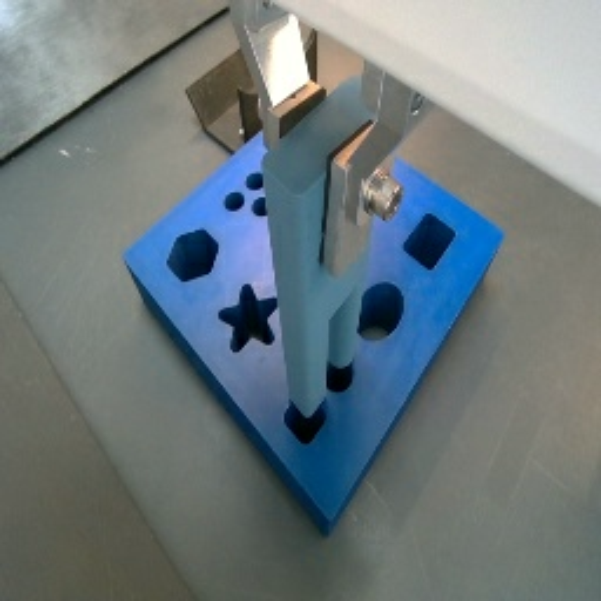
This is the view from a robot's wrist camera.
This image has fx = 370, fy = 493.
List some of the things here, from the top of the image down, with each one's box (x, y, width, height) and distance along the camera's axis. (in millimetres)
brown metal bracket: [185, 31, 132, 122]; 453 mm
blue shape sorter board: [124, 136, 378, 397]; 337 mm

